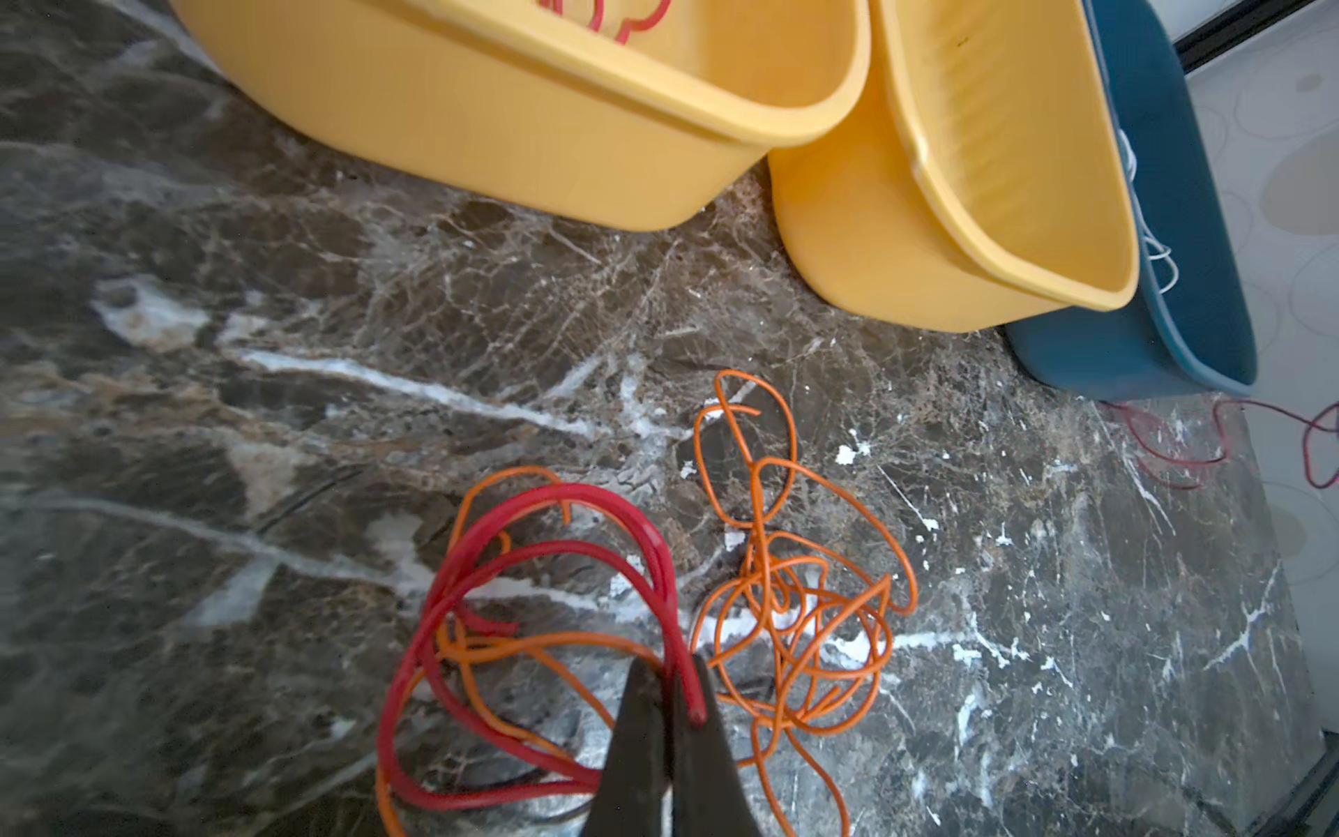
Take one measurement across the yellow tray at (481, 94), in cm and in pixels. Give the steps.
Physical span ≈ 12.7 cm
Edges: (274, 115), (845, 115)
Span in pixels = 845 − 274 = 571 px
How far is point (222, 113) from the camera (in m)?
0.107
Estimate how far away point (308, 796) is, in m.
0.095
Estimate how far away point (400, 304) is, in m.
0.118
